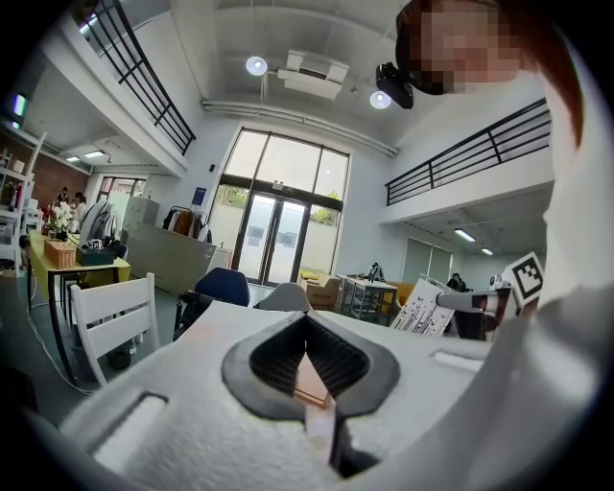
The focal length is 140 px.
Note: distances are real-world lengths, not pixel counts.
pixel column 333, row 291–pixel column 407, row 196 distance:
3.25 m
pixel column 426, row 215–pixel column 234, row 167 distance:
5.08 m
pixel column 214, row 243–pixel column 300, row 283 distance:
2.50 m
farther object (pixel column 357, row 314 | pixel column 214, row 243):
Pixel column 214, row 243
